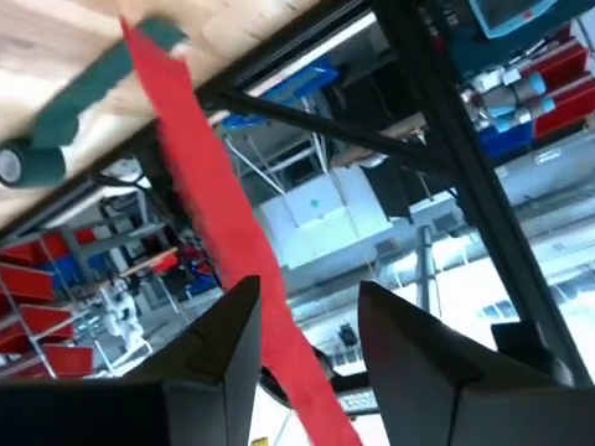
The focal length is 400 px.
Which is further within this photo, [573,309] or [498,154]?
[498,154]

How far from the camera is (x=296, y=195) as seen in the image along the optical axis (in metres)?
4.924

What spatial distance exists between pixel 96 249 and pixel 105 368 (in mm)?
989

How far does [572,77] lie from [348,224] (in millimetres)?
2521

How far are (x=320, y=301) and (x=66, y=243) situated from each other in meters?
3.051

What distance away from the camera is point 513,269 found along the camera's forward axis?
1.435ft

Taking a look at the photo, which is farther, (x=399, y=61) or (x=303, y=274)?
(x=303, y=274)

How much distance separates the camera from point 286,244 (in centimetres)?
512.5

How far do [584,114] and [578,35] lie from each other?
28.34 inches

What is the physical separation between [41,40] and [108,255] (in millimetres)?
3593

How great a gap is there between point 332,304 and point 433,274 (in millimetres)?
1433

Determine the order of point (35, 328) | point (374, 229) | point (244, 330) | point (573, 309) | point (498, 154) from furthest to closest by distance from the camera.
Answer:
1. point (374, 229)
2. point (498, 154)
3. point (573, 309)
4. point (35, 328)
5. point (244, 330)

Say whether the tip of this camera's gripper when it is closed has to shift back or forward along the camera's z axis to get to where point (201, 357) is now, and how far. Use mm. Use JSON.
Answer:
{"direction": "back", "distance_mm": 48}

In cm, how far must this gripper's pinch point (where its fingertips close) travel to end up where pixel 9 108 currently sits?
34.8

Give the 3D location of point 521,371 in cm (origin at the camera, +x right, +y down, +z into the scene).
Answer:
(3.4, 2.3, 6.2)

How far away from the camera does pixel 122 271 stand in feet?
11.332

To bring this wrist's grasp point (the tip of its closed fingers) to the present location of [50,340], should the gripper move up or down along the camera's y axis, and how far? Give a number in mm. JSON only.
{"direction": "down", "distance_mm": 811}

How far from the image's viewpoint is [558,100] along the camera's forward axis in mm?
3581

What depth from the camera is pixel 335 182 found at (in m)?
4.772

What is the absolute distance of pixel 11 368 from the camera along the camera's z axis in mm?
2709

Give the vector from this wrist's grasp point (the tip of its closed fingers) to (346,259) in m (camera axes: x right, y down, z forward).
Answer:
(0.602, 0.443, 4.977)

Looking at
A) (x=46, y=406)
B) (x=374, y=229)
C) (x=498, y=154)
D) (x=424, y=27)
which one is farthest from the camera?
(x=374, y=229)

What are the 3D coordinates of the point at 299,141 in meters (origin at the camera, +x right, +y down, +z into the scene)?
(0.013, -0.986, 4.885)

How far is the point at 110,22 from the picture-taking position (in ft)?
0.945

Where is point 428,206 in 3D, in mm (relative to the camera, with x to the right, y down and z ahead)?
(1459, -186, 4581)

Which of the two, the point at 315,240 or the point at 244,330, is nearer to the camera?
the point at 244,330

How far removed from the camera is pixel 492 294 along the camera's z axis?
3744 millimetres
